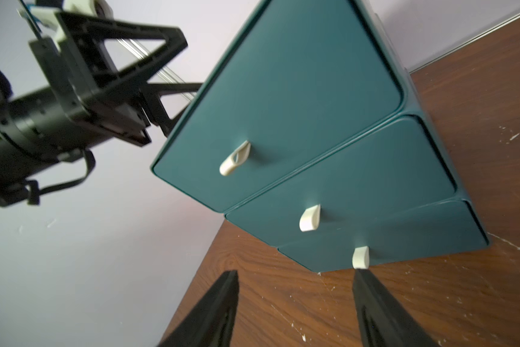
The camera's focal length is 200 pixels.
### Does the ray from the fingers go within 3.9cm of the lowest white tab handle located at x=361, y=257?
No

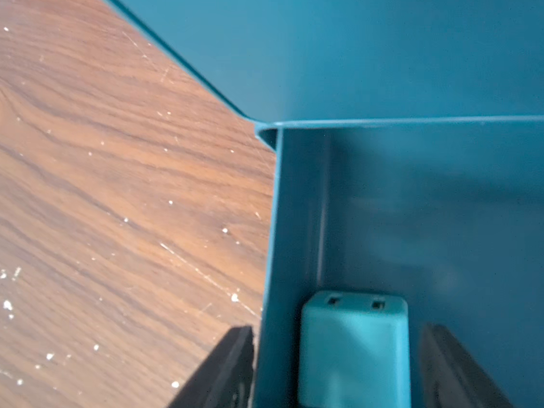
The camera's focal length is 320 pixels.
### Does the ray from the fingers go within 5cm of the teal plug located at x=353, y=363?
Yes

